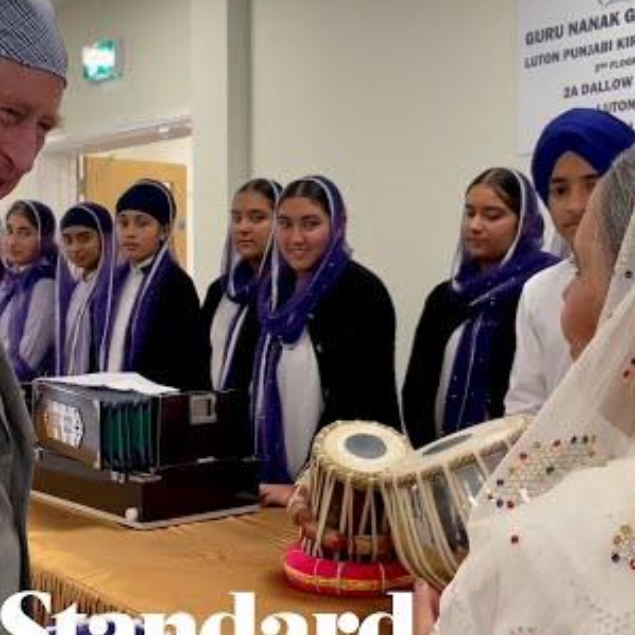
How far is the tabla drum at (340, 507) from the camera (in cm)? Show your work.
Edge pixels: (347, 420), (347, 596)
Actual size: about 29.3 cm
Size in pixels = 596 - 420 = 176 px
Focal length: about 1070 px
Depth = focal length * actual size / size in pixels = 1070 * 29.3 / 176 = 178.1 cm
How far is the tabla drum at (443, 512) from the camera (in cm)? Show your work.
Edge pixels: (520, 414), (436, 590)
Actual size: about 28.7 cm
Size in pixels = sqrt((520 - 436)^2 + (590 - 414)^2) = 195 px
Depth = focal length * actual size / size in pixels = 1070 * 28.7 / 195 = 157.5 cm
